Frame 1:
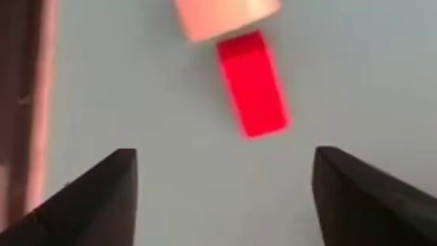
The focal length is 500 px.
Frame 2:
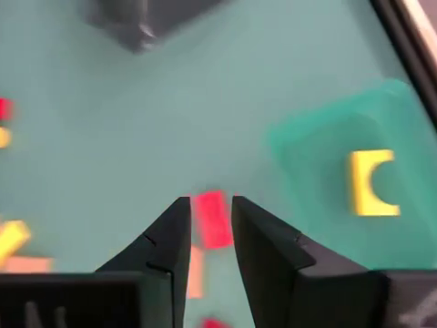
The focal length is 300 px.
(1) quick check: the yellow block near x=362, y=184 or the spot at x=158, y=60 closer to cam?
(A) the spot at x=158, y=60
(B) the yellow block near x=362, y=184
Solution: B
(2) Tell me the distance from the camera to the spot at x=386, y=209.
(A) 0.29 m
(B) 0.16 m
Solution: A
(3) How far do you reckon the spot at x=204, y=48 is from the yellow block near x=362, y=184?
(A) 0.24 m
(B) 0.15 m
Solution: A
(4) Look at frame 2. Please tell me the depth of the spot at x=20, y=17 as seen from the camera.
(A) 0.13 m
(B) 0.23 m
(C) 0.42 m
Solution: C
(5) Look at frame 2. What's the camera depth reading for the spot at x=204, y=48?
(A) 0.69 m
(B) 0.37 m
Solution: B
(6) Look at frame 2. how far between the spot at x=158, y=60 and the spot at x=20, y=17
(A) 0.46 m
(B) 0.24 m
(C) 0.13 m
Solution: B
